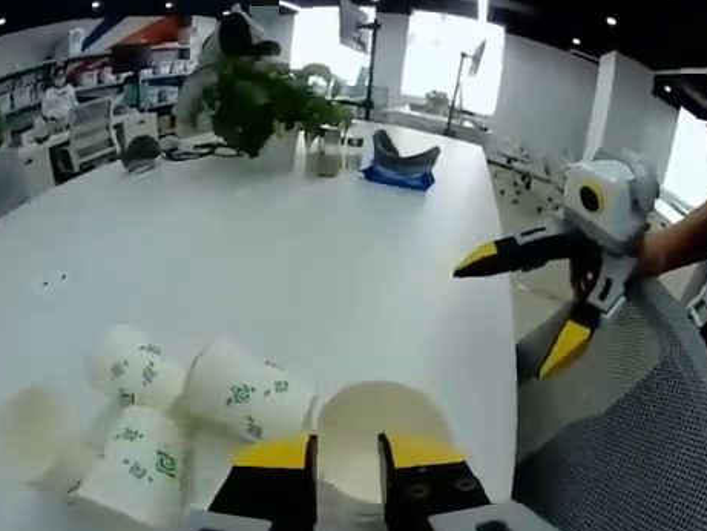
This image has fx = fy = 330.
Q1. Is the potted plant seen at [269, 98] at a shallower depth than the white table seen at [230, 252]?
A1. no

Q2. So how far away from us is the point at [480, 326] in this picture?
A2. It's about 371 mm away.

Q3. Measure how far the white table seen at [230, 252] and the point at [480, 326] are from each other.
A3. 353 mm or so.

Q4. What is the distance between the potted plant seen at [269, 98] and the point at [572, 118], measured point to point?
A4. Approximately 5252 mm.

Q5. Give the depth of the point at [591, 145] relative to the camera.
A5. 3579 mm.

Q6. what's the gap in depth from the point at [436, 373] to the point at [572, 118]
A6. The gap is 3581 mm.

Q7. Which has the larger depth value, the point at [404, 332] or the point at [181, 186]?
A7. The more distant is the point at [181, 186].

Q8. How much is the distance from the point at [436, 373] to the point at [591, 145]?
A8. Looks like 5077 mm.

